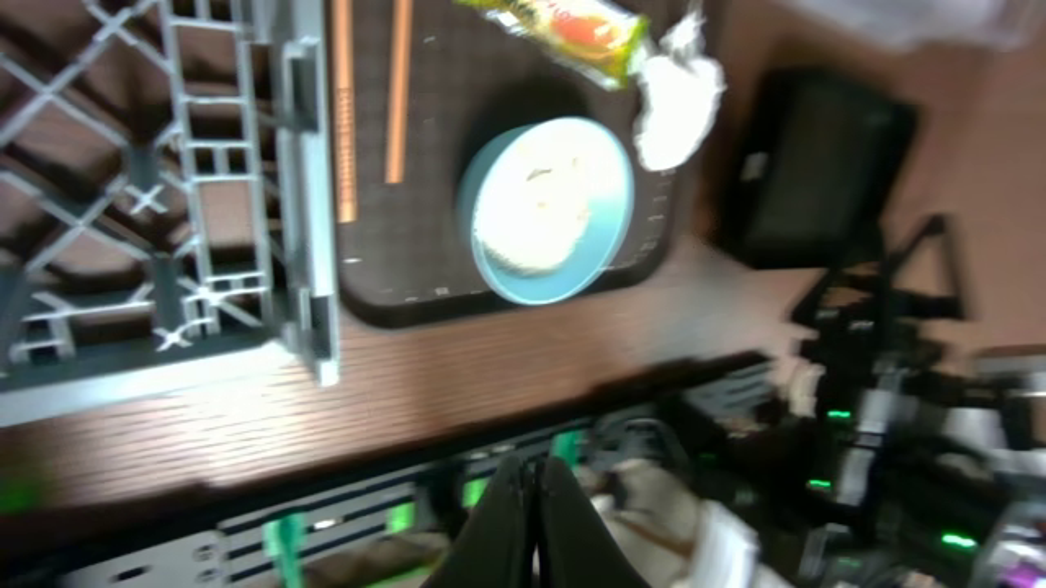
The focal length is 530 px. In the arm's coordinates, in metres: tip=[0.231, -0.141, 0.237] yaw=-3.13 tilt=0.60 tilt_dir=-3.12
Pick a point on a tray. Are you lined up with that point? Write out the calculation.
Tray: pixel (492, 87)
Where the gripper would land, going straight down: (308, 240)
Error right in the image ≈ 0.140 m
Error up in the image ≈ 0.044 m
Image right, in the arm's axes = (cos(yaw), sin(yaw)) = (cos(-3.13), sin(-3.13)) = (-1.000, -0.012)
Image up, in the arm's axes = (-sin(yaw), cos(yaw)) = (0.012, -1.000)
Move = error right · image right + error up · image up = 0.140 · (-1.000, -0.012) + 0.044 · (0.012, -1.000) = (-0.139, -0.046) m
New position = tip + move = (0.231, -0.141) + (-0.139, -0.046) = (0.092, -0.187) m
Distance to move = √((-0.139)² + (-0.046)²) = 0.146 m
Lined up (within 0.02 m)? 0.146 ≥ 0.02, so no
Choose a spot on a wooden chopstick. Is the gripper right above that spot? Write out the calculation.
Wooden chopstick: pixel (401, 124)
Where the gripper would land, going straight down: (308, 240)
Error right in the image ≈ 0.077 m
Error up in the image ≈ 0.027 m
Image right, in the arm's axes = (cos(yaw), sin(yaw)) = (cos(-3.13), sin(-3.13)) = (-1.000, -0.012)
Image up, in the arm's axes = (-sin(yaw), cos(yaw)) = (0.012, -1.000)
Move = error right · image right + error up · image up = 0.077 · (-1.000, -0.012) + 0.027 · (0.012, -1.000) = (-0.077, -0.028) m
New position = tip + move = (0.231, -0.141) + (-0.077, -0.028) = (0.154, -0.169) m
Distance to move = √((-0.077)² + (-0.028)²) = 0.082 m
Lined up (within 0.02 m)? 0.082 ≥ 0.02, so no
